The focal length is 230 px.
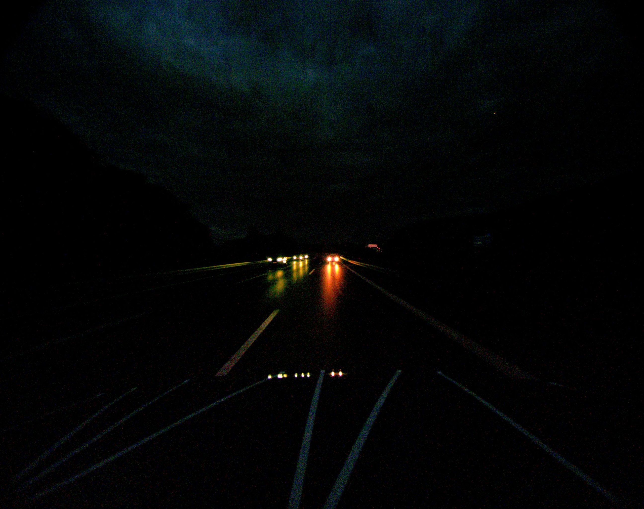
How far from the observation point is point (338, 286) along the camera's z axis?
1134 cm

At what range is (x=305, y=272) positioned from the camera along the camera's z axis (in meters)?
20.4

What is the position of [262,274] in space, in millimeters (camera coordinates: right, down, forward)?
(-5060, 1435, 18966)

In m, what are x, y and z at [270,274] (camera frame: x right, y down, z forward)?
(-4.37, 1.45, 18.81)

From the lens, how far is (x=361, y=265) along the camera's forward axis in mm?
21397

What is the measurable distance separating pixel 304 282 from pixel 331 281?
1621mm

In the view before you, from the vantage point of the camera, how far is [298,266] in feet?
93.6

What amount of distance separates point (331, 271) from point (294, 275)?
4.48m

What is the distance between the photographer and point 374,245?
69686 millimetres

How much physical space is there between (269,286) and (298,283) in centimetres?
168

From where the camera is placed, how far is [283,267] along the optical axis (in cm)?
2813

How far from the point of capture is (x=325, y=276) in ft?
54.7

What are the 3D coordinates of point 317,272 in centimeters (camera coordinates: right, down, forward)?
(-51, 138, 2048)

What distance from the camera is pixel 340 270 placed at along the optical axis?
22.8m

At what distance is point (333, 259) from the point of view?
42289 mm
